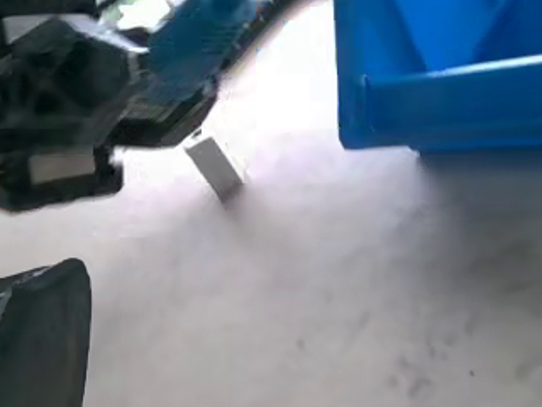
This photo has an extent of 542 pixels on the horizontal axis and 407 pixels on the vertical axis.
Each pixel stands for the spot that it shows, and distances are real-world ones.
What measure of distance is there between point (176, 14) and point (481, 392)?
5.22 inches

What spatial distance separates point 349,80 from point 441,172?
0.053 meters

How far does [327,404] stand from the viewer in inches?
8.60

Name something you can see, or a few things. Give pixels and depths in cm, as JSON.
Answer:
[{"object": "white coupler", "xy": [212, 165], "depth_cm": 36.2}]

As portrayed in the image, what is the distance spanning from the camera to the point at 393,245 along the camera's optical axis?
25.9 cm

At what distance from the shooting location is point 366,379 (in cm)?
21.8

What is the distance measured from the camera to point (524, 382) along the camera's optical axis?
18.6 cm

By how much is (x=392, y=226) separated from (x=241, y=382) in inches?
3.34

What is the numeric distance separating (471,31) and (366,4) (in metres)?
0.079

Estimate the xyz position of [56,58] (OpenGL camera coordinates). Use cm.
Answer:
(-5.6, 3.8, -17.2)

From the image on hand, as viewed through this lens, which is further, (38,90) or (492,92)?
(492,92)

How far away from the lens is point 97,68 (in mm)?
167

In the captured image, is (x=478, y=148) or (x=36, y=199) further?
(x=478, y=148)

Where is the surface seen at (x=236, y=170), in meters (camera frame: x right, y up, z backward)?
(-0.019, 0.018, -0.363)

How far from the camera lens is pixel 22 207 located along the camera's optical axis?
19.1 cm

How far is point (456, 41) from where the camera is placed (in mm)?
322

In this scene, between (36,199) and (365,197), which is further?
(365,197)

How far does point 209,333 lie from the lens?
27.8cm
